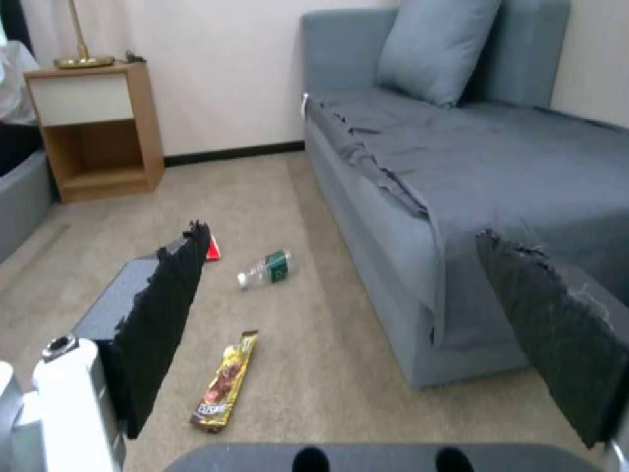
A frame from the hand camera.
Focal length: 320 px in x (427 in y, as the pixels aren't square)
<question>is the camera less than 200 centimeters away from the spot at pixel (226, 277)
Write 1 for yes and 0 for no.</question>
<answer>1</answer>
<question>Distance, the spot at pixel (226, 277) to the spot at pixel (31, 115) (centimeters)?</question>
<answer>114.9</answer>
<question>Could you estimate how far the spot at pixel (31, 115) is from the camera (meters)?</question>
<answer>1.386</answer>
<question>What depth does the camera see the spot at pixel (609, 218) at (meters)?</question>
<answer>0.564</answer>
